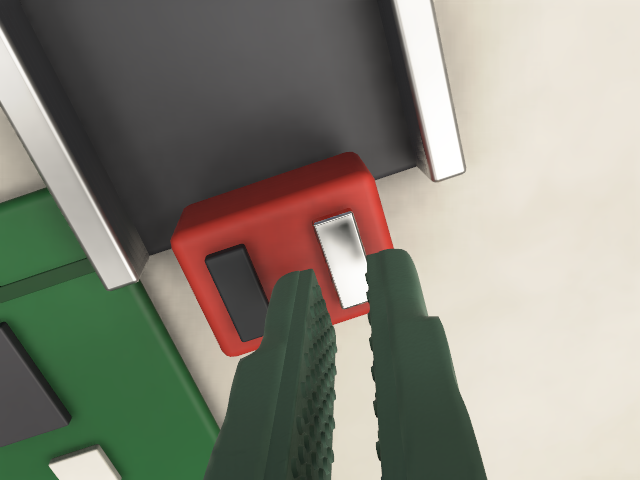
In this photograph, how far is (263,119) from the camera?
6.62 inches

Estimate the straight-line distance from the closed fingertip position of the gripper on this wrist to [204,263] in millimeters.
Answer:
42

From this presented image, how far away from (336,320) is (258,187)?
0.159ft

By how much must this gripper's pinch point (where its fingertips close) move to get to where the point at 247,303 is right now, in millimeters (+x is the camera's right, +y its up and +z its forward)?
(-30, -11, 3)

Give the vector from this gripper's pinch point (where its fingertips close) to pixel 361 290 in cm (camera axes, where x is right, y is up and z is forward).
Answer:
(0.4, -0.7, 0.5)

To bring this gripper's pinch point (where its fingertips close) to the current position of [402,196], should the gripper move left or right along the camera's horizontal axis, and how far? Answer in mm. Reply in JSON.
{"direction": "right", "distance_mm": 23}

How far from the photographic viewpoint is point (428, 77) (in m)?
0.149

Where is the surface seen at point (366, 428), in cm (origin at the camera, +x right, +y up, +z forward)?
(2.2, -8.8, 23.7)

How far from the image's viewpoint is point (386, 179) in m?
0.189

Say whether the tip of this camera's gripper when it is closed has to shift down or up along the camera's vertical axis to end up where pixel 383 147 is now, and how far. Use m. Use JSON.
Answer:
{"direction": "up", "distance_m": 0.040}

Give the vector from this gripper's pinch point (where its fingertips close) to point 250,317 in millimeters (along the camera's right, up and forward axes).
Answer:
(-29, -15, 5)

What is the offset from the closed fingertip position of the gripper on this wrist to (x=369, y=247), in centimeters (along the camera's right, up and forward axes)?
(0.6, 0.5, 0.4)

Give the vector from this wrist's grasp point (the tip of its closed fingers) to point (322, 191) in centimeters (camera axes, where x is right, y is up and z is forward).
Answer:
(-0.8, 2.1, -0.3)

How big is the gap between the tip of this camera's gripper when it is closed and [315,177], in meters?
0.028

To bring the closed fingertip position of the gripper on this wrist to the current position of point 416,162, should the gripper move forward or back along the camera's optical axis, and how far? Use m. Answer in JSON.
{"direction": "forward", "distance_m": 0.031}

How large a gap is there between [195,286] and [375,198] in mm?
59

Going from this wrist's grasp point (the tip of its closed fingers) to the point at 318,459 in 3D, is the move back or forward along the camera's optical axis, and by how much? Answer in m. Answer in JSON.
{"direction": "back", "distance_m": 0.058}

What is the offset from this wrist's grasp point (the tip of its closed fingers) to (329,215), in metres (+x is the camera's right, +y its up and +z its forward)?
(-0.006, 0.015, -0.003)

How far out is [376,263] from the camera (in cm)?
11.9
